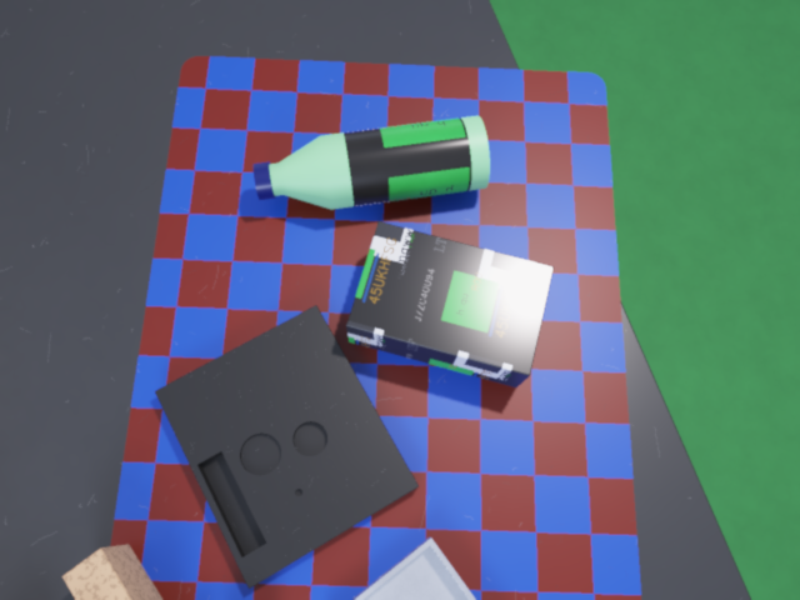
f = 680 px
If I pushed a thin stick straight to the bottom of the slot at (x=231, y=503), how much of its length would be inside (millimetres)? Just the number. 14
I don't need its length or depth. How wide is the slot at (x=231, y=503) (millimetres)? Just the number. 20
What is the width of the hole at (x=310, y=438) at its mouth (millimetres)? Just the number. 26
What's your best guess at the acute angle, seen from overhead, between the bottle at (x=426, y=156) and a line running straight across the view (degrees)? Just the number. 9
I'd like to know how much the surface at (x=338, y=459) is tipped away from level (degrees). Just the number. 0
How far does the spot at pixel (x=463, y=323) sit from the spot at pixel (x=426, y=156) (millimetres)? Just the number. 138
